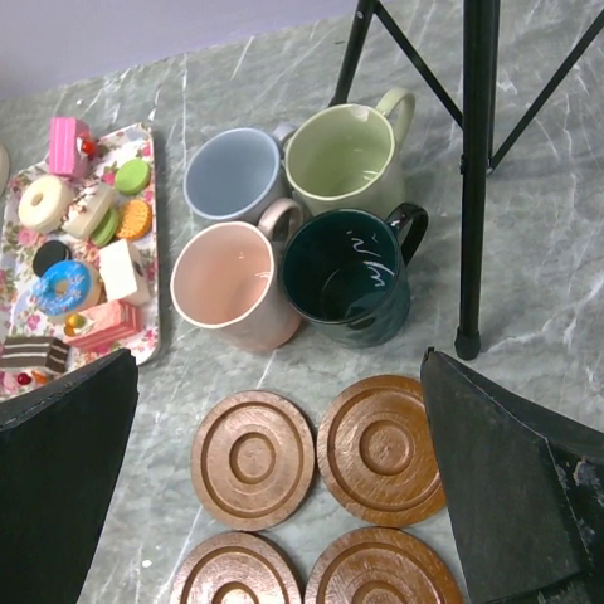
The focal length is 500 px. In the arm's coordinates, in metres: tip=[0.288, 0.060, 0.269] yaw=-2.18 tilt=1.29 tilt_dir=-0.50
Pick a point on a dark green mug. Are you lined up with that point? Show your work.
Dark green mug: pixel (344, 264)
Spot straight below the gripper: (410, 448)
Error right in the picture ≈ -0.038 m
Error up in the picture ≈ 0.145 m
Picture right, in the arm's axes = (cos(yaw), sin(yaw)) = (cos(-2.18), sin(-2.18)) = (-0.572, -0.820)
Picture up, in the arm's axes = (-sin(yaw), cos(yaw)) = (0.820, -0.572)
Move = error right * picture right + error up * picture up = -0.038 * (-0.572, -0.820) + 0.145 * (0.820, -0.572) = (0.141, -0.052) m
Target = tip + move = (0.288, 0.060) + (0.141, -0.052) = (0.429, 0.008) m
Length of the move = sqrt(0.141^2 + (-0.052)^2) = 0.150 m
Lined up (within 0.02 m)? 0.150 >= 0.02, so no
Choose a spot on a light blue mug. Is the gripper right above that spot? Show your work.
Light blue mug: pixel (234, 179)
Spot straight below the gripper: (410, 448)
Error right in the picture ≈ -0.120 m
Error up in the picture ≈ 0.221 m
Picture right, in the arm's axes = (cos(yaw), sin(yaw)) = (cos(-2.18), sin(-2.18)) = (-0.572, -0.820)
Picture up, in the arm's axes = (-sin(yaw), cos(yaw)) = (0.820, -0.572)
Move = error right * picture right + error up * picture up = -0.120 * (-0.572, -0.820) + 0.221 * (0.820, -0.572) = (0.250, -0.028) m
Target = tip + move = (0.288, 0.060) + (0.250, -0.028) = (0.538, 0.032) m
Length of the move = sqrt(0.250^2 + (-0.028)^2) = 0.252 m
Lined up (within 0.02 m)? 0.252 >= 0.02, so no
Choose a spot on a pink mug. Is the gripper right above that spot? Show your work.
Pink mug: pixel (224, 286)
Spot straight below the gripper: (410, 448)
Error right in the picture ≈ -0.141 m
Error up in the picture ≈ 0.136 m
Picture right, in the arm's axes = (cos(yaw), sin(yaw)) = (cos(-2.18), sin(-2.18)) = (-0.572, -0.820)
Picture up, in the arm's axes = (-sin(yaw), cos(yaw)) = (0.820, -0.572)
Move = error right * picture right + error up * picture up = -0.141 * (-0.572, -0.820) + 0.136 * (0.820, -0.572) = (0.192, 0.038) m
Target = tip + move = (0.288, 0.060) + (0.192, 0.038) = (0.480, 0.098) m
Length of the move = sqrt(0.192^2 + 0.038^2) = 0.196 m
Lined up (within 0.02 m)? 0.196 >= 0.02, so no
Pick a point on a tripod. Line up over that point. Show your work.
Tripod: pixel (476, 82)
Spot straight below the gripper: (410, 448)
Error right in the picture ≈ 0.075 m
Error up in the picture ≈ 0.153 m
Picture right, in the arm's axes = (cos(yaw), sin(yaw)) = (cos(-2.18), sin(-2.18)) = (-0.572, -0.820)
Picture up, in the arm's axes = (-sin(yaw), cos(yaw)) = (0.820, -0.572)
Move = error right * picture right + error up * picture up = 0.075 * (-0.572, -0.820) + 0.153 * (0.820, -0.572) = (0.083, -0.149) m
Target = tip + move = (0.288, 0.060) + (0.083, -0.149) = (0.371, -0.089) m
Length of the move = sqrt(0.083^2 + (-0.149)^2) = 0.171 m
Lined up to begin with (within 0.02 m)? 0.171 >= 0.02, so no
